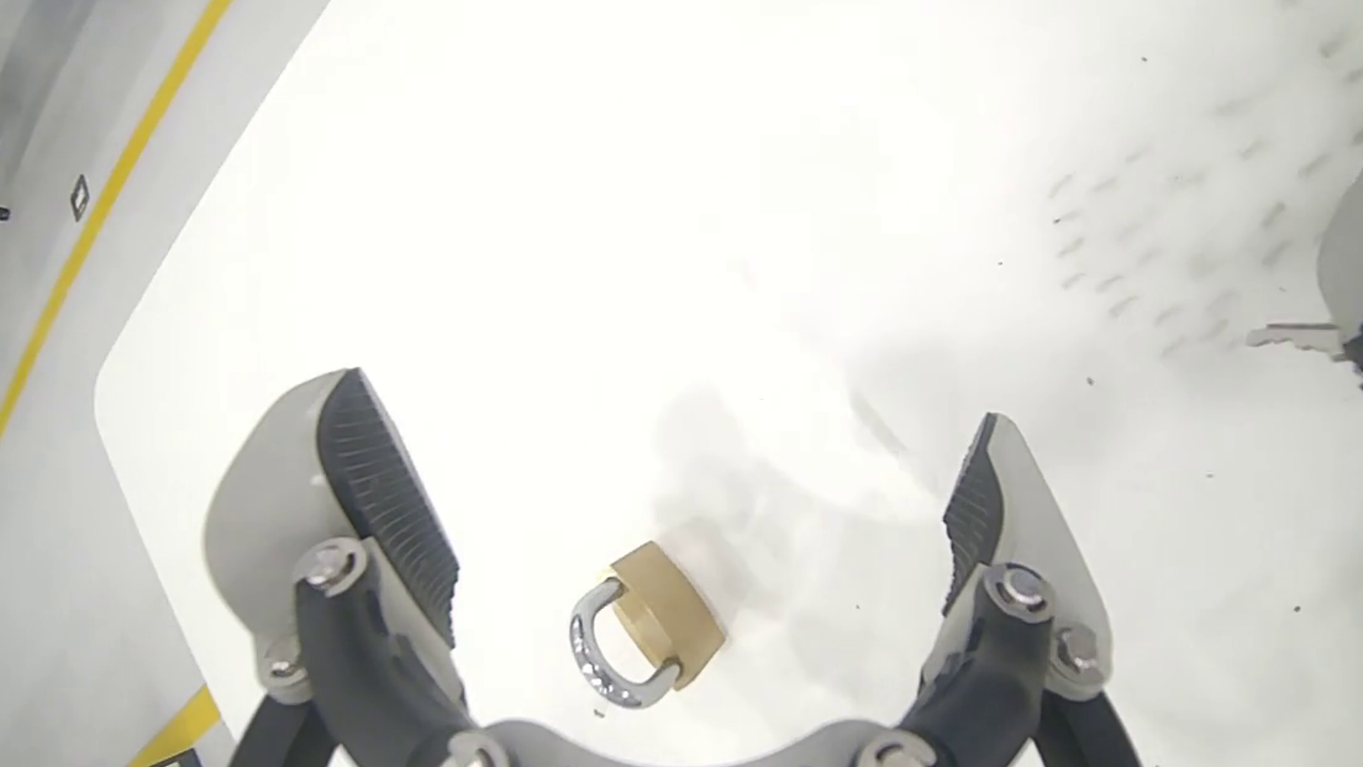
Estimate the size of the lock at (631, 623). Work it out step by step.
Real size ≈ 4.2 cm
Opposite edges: (599, 585), (684, 686)
Size in pixels = sqrt((684 - 599)^2 + (686 - 585)^2) = 132 px
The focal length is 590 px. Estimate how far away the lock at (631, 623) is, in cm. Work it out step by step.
Distance = focal length * real size / size in pixels = 590 * 4.2 / 132 = 18.8 cm
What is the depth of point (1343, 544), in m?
0.150
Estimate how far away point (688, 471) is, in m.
0.216
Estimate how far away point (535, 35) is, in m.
0.235
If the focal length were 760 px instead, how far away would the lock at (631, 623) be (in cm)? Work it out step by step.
Distance = focal length * real size / size in pixels = 760 * 4.2 / 132 = 24.2 cm
